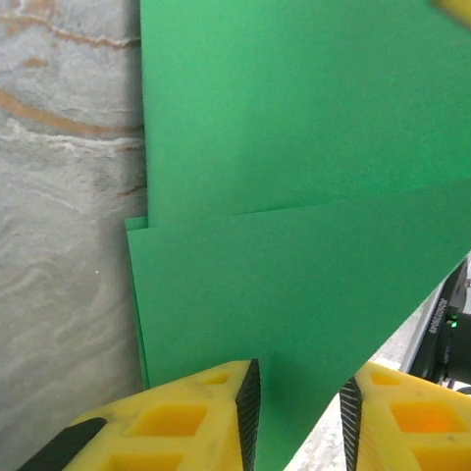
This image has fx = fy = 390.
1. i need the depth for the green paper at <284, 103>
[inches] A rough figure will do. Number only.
3
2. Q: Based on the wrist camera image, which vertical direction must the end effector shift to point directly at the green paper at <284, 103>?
up
